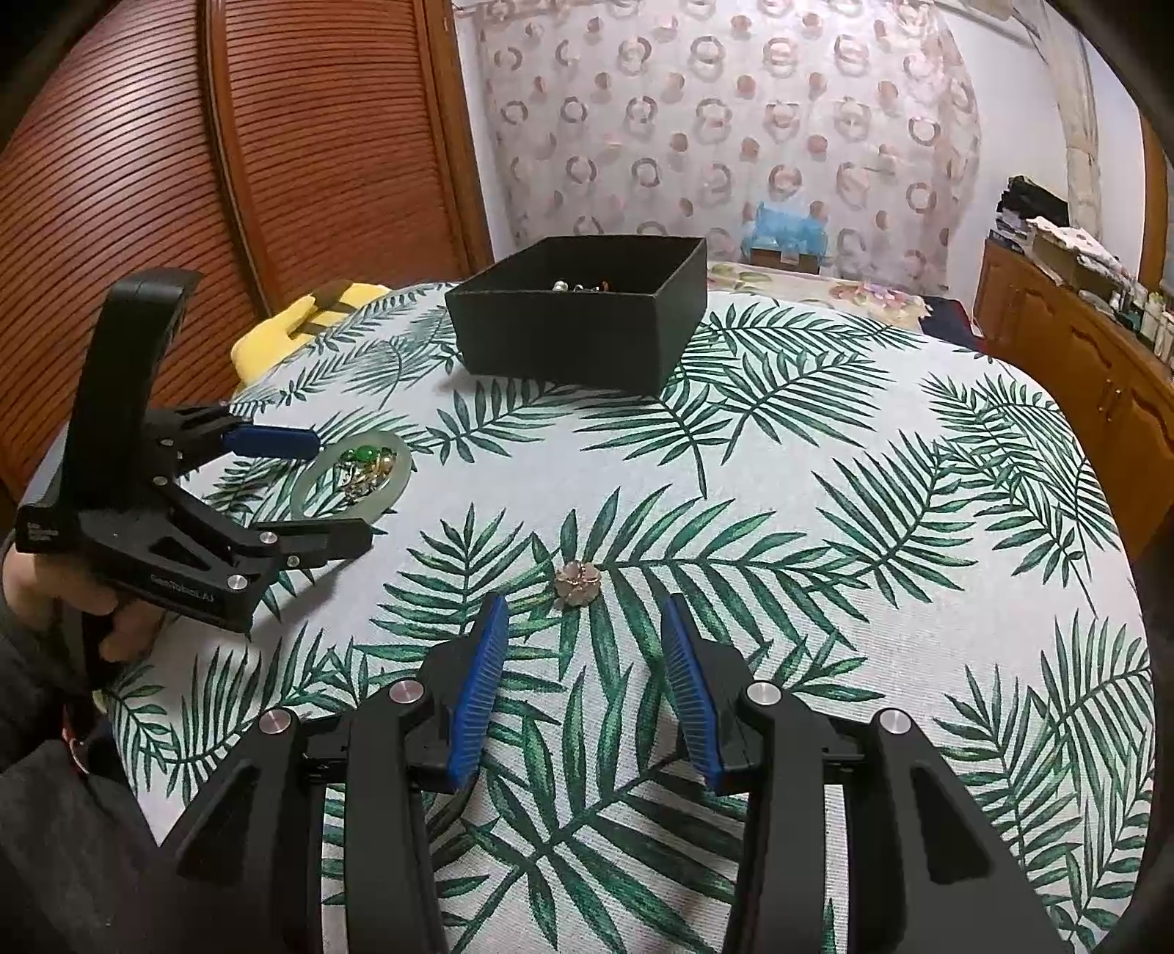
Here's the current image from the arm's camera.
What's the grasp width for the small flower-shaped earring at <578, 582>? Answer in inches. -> 0.6 in
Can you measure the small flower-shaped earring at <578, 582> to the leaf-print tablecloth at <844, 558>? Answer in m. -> 0.098 m
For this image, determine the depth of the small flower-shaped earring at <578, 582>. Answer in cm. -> 14.6 cm
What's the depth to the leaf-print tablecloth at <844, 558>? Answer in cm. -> 14.6 cm
